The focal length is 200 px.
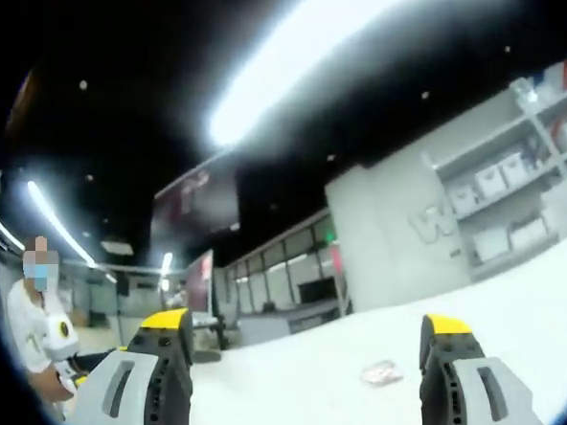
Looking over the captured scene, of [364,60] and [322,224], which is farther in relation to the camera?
[322,224]

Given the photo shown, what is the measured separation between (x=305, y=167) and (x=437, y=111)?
239.7 centimetres

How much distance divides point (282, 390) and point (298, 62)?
183.1 cm

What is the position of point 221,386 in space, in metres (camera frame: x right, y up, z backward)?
(-0.140, -0.354, -0.291)

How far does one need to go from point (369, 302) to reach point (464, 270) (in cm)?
141.8

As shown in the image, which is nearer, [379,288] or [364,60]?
[364,60]

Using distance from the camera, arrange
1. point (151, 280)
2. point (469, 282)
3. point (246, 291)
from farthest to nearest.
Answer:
point (246, 291), point (151, 280), point (469, 282)

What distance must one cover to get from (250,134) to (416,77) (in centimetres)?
232.1

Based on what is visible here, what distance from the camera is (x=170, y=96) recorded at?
1.639m

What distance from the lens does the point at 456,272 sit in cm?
177.5

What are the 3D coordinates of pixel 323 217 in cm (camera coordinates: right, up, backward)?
(86.1, -11.3, -434.7)

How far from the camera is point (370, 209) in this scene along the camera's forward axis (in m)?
2.823

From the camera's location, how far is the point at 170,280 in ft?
15.018

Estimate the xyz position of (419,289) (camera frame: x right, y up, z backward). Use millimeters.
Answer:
(1787, -1008, -2098)

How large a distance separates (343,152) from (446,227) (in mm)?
1924

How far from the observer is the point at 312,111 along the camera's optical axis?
2.335m

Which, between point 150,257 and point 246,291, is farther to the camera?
point 246,291

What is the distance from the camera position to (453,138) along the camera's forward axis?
204.5cm

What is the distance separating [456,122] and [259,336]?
13.830 feet

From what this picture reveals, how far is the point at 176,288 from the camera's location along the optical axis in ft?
14.929

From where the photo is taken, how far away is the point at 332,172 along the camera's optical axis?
136.03 inches

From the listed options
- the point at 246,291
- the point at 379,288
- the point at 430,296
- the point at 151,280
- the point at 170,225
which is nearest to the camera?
the point at 170,225

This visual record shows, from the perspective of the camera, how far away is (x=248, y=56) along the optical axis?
1.479m
